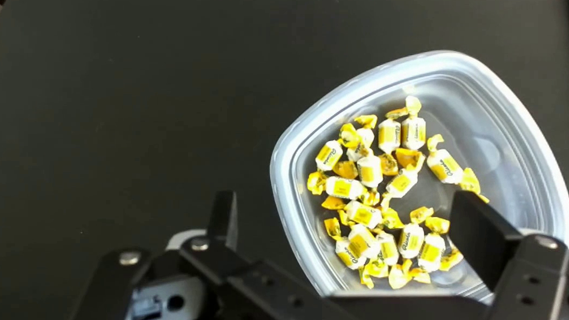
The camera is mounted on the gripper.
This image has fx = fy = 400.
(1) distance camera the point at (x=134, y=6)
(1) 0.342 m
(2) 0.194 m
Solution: (1) 0.342 m
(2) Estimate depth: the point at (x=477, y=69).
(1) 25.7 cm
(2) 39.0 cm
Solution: (1) 25.7 cm
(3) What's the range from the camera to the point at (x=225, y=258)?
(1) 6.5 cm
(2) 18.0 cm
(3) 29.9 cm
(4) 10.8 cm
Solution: (4) 10.8 cm
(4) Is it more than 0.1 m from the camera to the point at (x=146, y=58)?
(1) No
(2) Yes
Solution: (2) Yes
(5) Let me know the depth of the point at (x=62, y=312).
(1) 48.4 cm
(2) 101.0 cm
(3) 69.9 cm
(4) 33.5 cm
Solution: (4) 33.5 cm
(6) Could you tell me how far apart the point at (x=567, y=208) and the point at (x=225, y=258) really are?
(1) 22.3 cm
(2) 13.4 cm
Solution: (1) 22.3 cm
